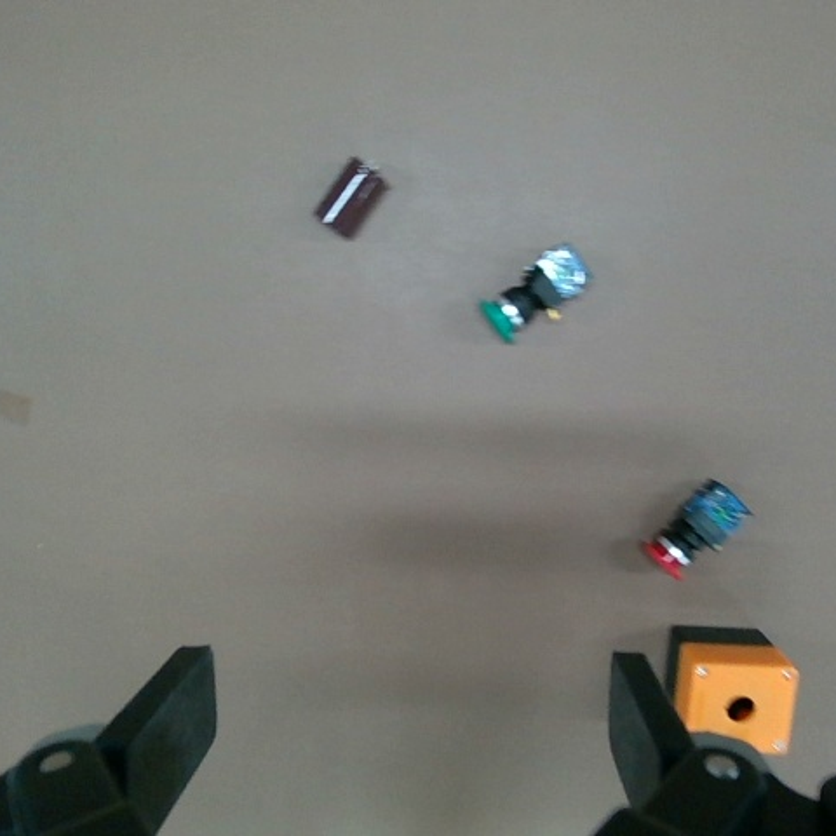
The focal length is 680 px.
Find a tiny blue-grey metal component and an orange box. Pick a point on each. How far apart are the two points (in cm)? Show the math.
Tiny blue-grey metal component: pixel (559, 274), depth: about 48.3 cm
Orange box: pixel (734, 688), depth: about 49.6 cm
Offset across the image: about 33.1 cm
Depth offset = 49.6 - 48.3 = 1.3 cm
Total distance = sqrt(offset across the image^2 + depth offset^2) = sqrt(33.1^2 + 1.3^2) = 33.1 cm
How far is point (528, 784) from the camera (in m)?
0.581
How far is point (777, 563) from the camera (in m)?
0.543
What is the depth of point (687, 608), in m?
0.551
